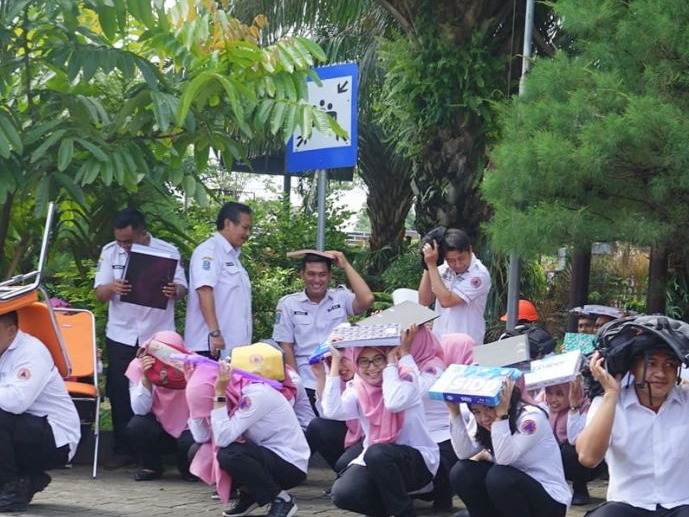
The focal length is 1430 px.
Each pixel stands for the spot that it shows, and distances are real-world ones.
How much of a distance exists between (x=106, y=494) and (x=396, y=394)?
8.54ft

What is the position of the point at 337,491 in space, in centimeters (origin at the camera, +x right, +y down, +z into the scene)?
(-4, 137, 840)

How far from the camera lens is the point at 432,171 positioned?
44.3ft

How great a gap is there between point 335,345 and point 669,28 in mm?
3393

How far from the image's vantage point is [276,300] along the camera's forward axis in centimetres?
1263

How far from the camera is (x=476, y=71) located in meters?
13.0

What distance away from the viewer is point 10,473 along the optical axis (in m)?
8.94

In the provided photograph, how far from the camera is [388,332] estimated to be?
843cm

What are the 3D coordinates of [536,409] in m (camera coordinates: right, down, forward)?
(1.04, 0.82, 7.70)

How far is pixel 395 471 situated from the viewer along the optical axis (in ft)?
27.5

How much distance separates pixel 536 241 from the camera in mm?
9907

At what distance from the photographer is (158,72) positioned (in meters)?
11.1

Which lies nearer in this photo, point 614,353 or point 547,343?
point 614,353

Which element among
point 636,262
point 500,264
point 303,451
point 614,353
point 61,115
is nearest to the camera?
point 614,353

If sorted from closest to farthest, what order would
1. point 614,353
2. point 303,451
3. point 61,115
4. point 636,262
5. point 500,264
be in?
point 614,353 < point 303,451 < point 61,115 < point 500,264 < point 636,262

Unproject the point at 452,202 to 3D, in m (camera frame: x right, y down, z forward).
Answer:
(1.01, -0.53, 13.39)

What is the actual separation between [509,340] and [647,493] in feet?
5.36

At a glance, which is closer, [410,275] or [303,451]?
[303,451]

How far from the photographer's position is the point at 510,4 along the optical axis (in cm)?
1327

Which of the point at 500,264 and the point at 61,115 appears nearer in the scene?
the point at 61,115

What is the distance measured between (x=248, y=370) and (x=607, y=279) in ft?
43.7

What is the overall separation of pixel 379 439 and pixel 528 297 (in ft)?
31.8

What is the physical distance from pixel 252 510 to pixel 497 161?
3.05m
